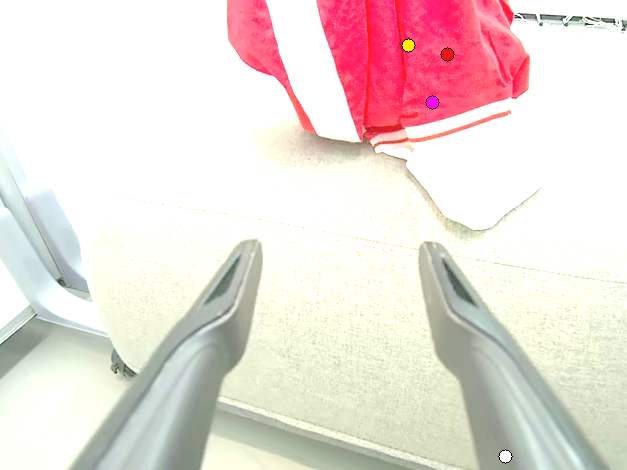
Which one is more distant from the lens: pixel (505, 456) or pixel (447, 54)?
Pixel (447, 54).

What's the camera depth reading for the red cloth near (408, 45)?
25.7cm.

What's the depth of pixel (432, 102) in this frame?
26.7cm.

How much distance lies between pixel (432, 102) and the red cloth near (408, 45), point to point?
4.0cm.

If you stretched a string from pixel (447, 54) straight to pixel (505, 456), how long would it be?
24.8cm.

